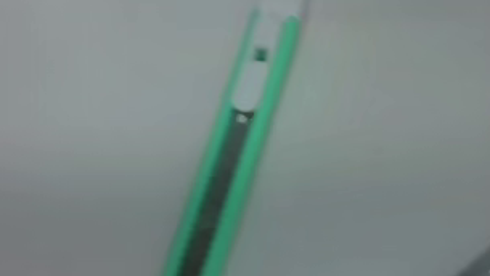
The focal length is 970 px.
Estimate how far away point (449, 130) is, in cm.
29.1
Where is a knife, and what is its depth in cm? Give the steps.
Location: (225, 188)
Endpoints: (196, 177), (250, 196)
Apparent size = sqrt((250 - 196)^2 + (196 - 177)^2) = 57 px
Physical size: about 1.6 cm
Distance from the camera = focal length * physical size / apparent size = 970 * 1.6 / 57 = 27.2 cm
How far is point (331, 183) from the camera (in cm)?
28.4
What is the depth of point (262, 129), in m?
0.288
